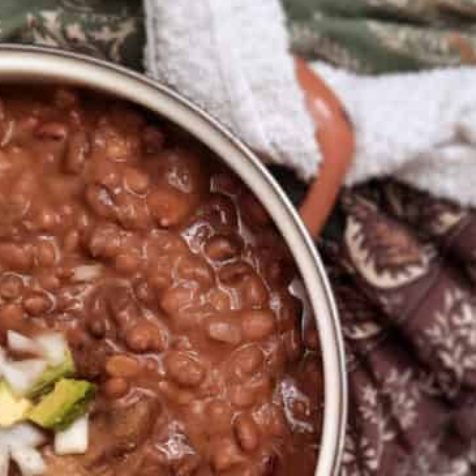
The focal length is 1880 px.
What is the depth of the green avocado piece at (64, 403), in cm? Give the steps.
Edge pixels: (37, 426), (88, 381)
Real size ≈ 2.7 cm
Size in pixels = sqrt((88 - 37)^2 + (426 - 381)^2) = 68 px
Distance = focal length * real size / size in pixels = 1880 * 2.7 / 68 = 74.6 cm
